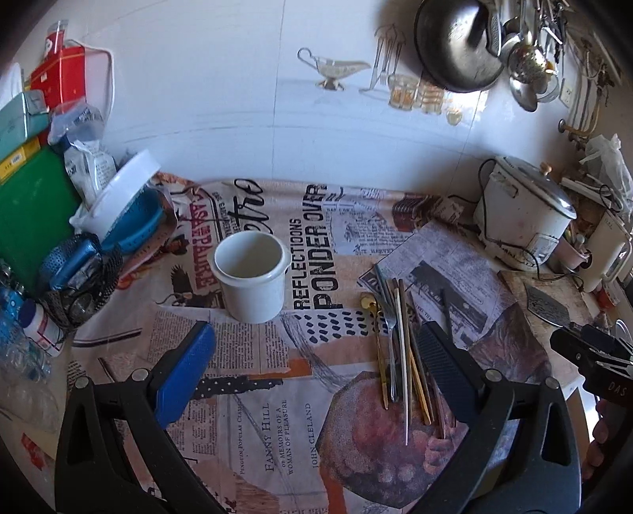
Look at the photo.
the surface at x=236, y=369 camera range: 26cm
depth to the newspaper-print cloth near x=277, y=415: 22cm
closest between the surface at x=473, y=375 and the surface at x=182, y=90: The surface at x=473, y=375
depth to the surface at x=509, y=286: 38cm
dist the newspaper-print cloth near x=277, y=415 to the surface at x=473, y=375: 23cm
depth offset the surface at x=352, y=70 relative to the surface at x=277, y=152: -10cm
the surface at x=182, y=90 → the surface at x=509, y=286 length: 74cm
